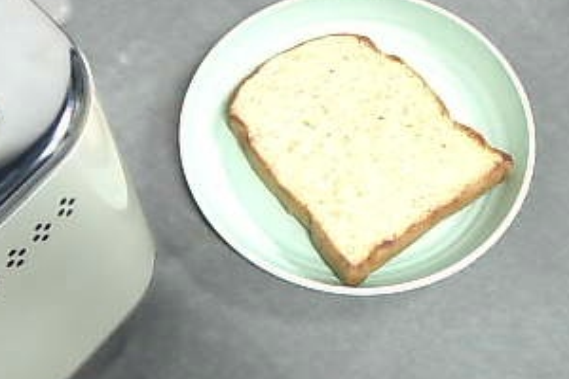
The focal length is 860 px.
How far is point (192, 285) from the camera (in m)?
0.473
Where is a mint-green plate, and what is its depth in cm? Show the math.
Pixel: (461, 65)
Opposite edges: (179, 142), (533, 142)
Size in the image = 533 - 179 = 354 px
Real size ~ 20.1 cm
Distance = focal length * real size / size in the image = 860 * 20.1 / 354 = 48.8 cm
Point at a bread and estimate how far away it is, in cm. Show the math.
Pixel: (340, 126)
Opposite edges: (281, 200), (428, 86)
Size in the image = sqrt((428 - 281)**2 + (200 - 86)**2) = 186 px
Real size ~ 11.2 cm
Distance = focal length * real size / size in the image = 860 * 11.2 / 186 = 51.8 cm
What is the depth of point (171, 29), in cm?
54.4
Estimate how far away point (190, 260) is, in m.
0.479
